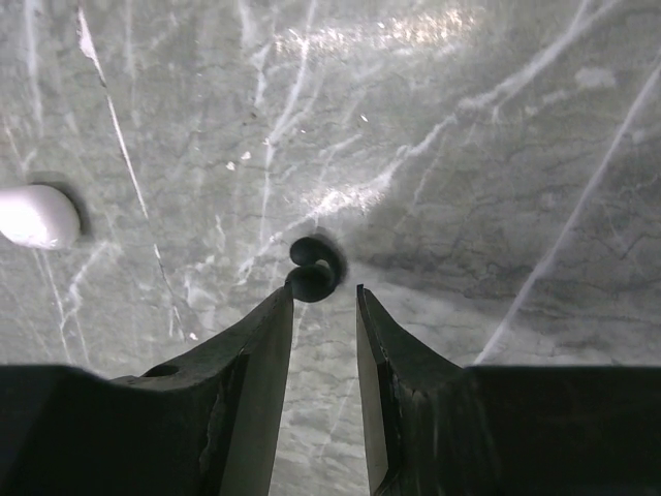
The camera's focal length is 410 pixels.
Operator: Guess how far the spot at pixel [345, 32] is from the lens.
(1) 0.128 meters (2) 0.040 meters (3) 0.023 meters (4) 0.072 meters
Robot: (1)
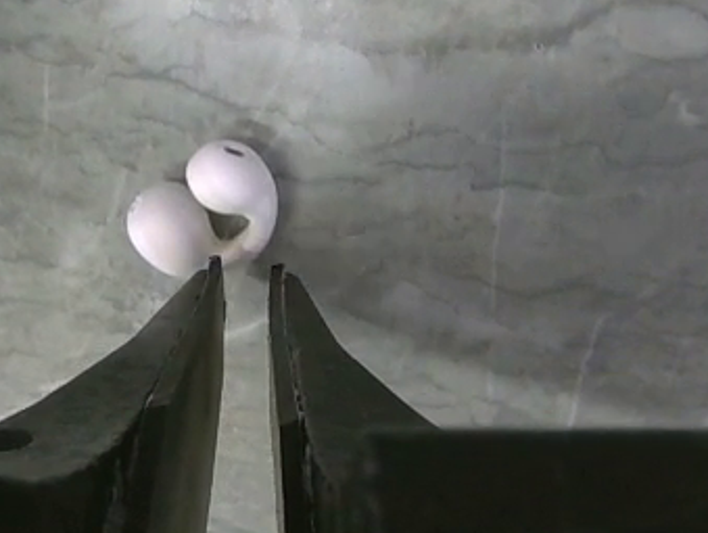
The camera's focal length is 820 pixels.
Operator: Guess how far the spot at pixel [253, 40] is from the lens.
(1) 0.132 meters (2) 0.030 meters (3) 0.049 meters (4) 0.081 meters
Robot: (1)
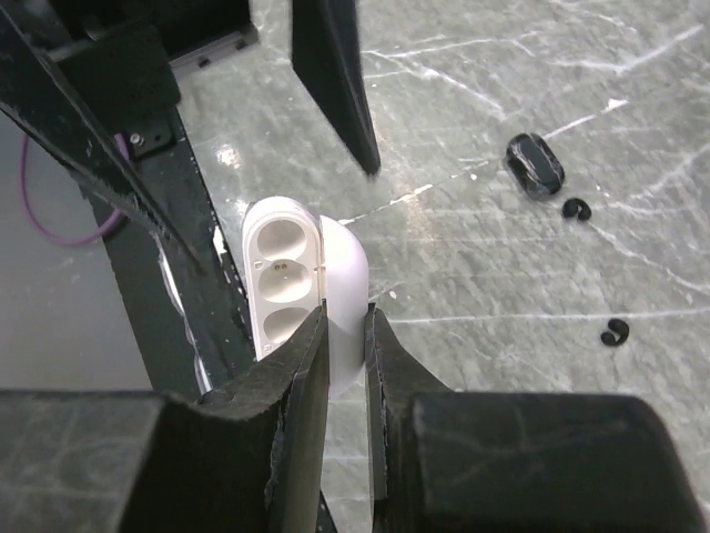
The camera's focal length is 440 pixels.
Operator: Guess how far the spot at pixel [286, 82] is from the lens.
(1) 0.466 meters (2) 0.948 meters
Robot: (1)
